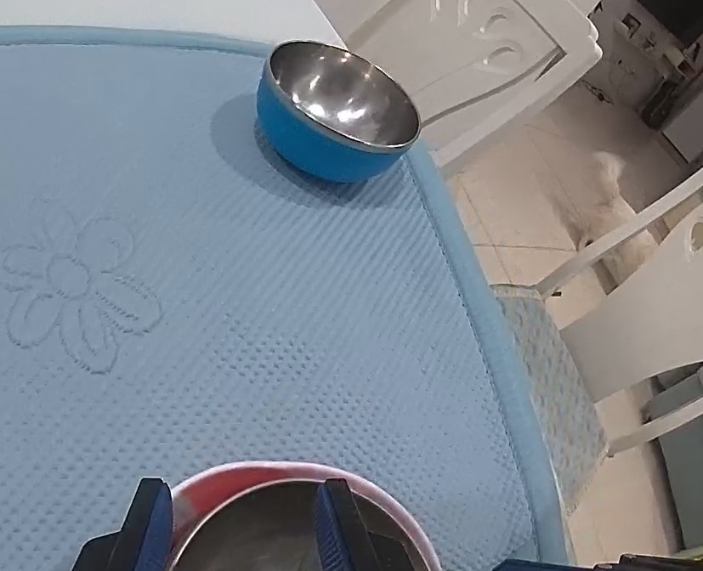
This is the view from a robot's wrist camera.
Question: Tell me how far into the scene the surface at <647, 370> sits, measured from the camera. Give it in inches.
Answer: About 33.7 in from the camera.

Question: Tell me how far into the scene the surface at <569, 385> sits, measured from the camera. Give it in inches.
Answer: About 35.9 in from the camera.

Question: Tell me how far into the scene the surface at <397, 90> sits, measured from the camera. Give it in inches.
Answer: About 15.6 in from the camera.

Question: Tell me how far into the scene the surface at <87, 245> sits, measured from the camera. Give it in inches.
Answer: About 10.6 in from the camera.

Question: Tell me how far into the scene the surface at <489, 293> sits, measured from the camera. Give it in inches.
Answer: About 16.0 in from the camera.

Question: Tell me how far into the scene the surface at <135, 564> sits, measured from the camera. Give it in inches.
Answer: About 2.9 in from the camera.

